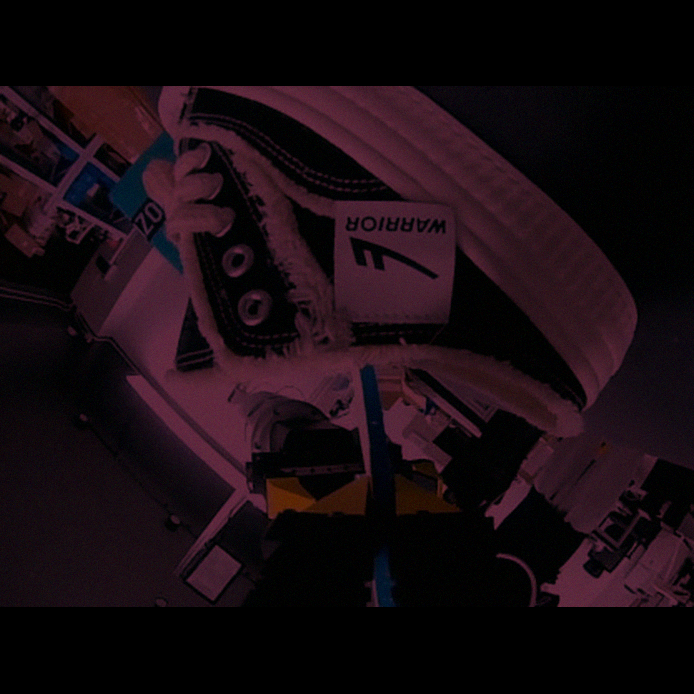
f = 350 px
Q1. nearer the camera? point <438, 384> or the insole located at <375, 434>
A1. the insole located at <375, 434>

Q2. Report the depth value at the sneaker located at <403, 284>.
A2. approx. 9.8 cm

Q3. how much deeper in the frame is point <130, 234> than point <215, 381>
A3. approx. 269.4 cm

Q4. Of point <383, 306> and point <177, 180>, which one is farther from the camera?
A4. point <177, 180>

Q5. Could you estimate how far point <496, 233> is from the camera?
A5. approx. 9.2 cm

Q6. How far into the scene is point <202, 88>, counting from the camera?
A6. approx. 10.5 cm

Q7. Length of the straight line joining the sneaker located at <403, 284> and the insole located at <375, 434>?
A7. approx. 4.4 cm

